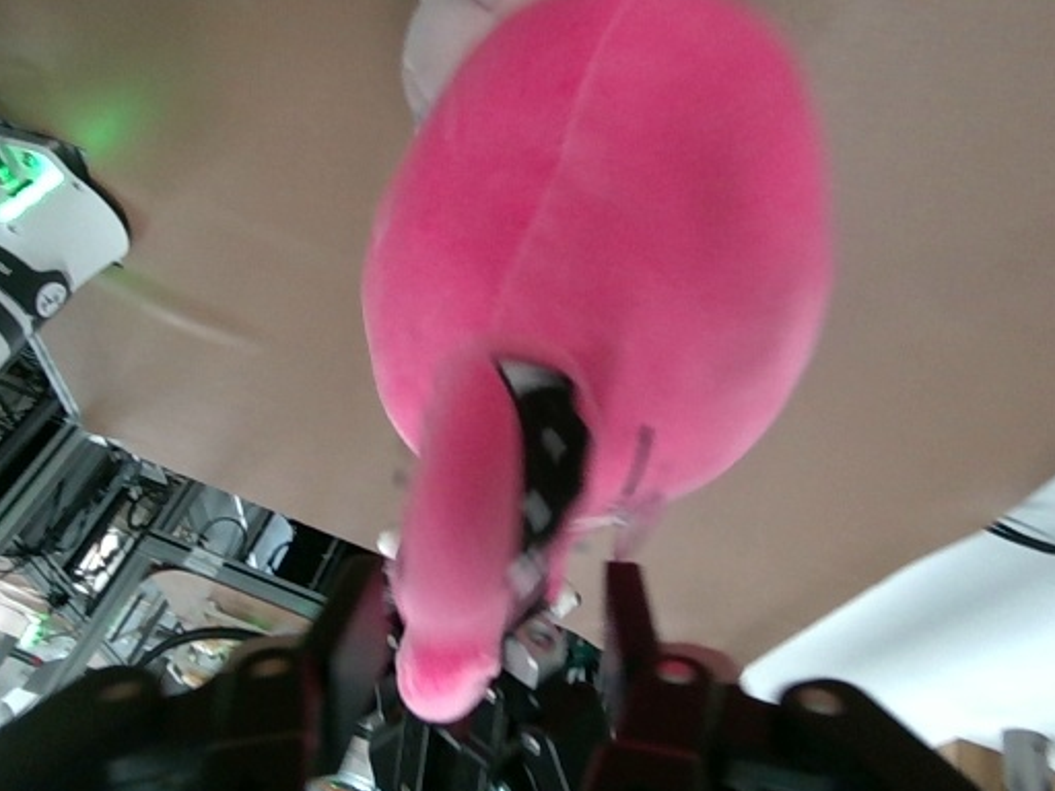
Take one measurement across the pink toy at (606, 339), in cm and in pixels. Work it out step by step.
Real size: about 14.8 cm
Edges: (373, 362), (820, 319)
Size in the image = sqrt((820 - 373)^2 + (362 - 319)^2) = 449 px
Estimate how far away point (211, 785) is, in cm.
8.9
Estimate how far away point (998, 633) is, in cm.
94.5
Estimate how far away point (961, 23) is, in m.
0.44
